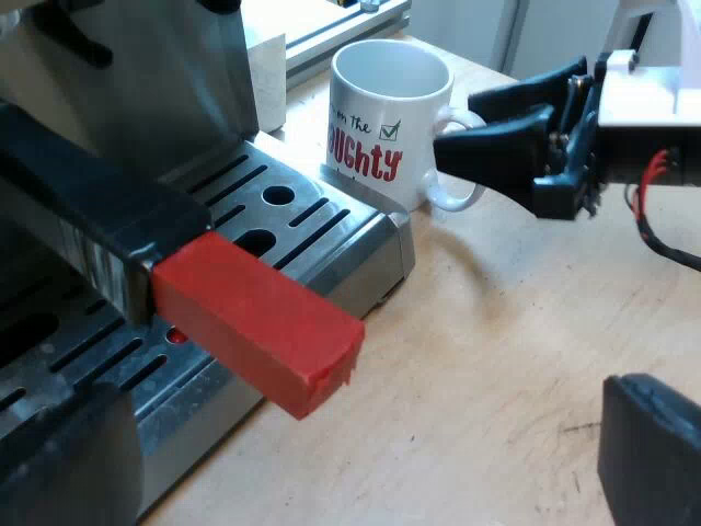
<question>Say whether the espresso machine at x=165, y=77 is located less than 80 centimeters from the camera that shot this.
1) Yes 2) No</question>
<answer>1) Yes</answer>
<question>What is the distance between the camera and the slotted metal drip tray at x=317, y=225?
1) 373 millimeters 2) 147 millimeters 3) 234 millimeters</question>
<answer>1) 373 millimeters</answer>
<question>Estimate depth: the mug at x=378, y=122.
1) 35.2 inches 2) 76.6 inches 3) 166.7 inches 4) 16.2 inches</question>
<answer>4) 16.2 inches</answer>
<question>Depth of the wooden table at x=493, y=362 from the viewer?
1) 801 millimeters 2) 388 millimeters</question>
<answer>2) 388 millimeters</answer>
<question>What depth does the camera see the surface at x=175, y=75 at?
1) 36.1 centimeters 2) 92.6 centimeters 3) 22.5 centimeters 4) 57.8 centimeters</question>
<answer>1) 36.1 centimeters</answer>
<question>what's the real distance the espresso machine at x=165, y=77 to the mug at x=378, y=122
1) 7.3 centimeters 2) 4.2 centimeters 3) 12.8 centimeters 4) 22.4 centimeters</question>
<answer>3) 12.8 centimeters</answer>
